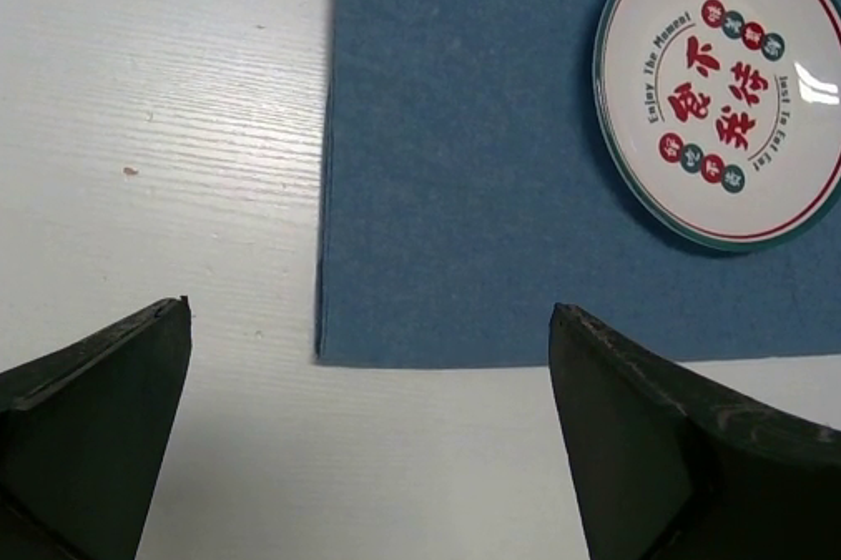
Prompt: Is the gripper going to be short of the white plate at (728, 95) even after moving 16 cm in the direction it points? Reply YES or NO.
Response: YES

Prompt: What direction, left or right, puts the gripper in line with the white plate?
Response: right

